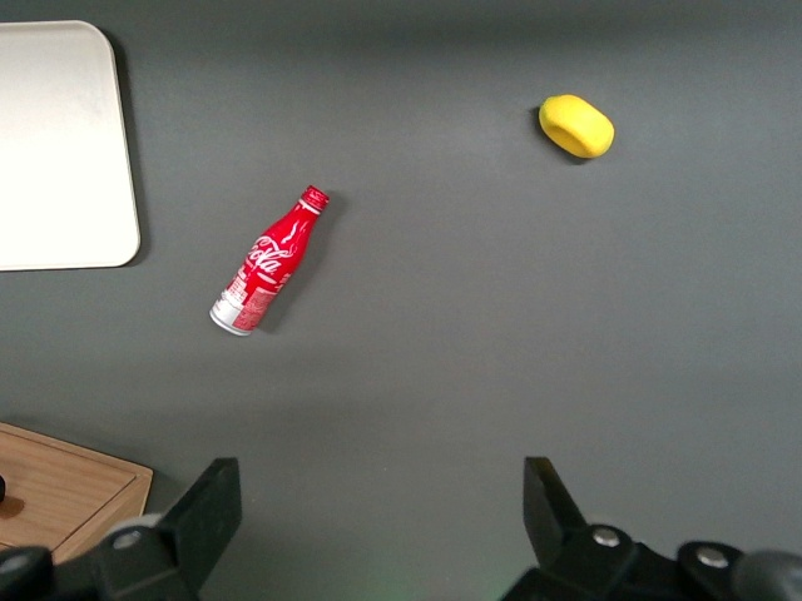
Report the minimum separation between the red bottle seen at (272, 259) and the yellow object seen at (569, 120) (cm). 24.5
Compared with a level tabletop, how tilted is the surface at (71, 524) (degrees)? 74
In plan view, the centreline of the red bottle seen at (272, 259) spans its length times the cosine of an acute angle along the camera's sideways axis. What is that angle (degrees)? 54
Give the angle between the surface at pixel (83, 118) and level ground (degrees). 0
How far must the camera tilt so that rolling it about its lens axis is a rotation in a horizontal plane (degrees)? 10
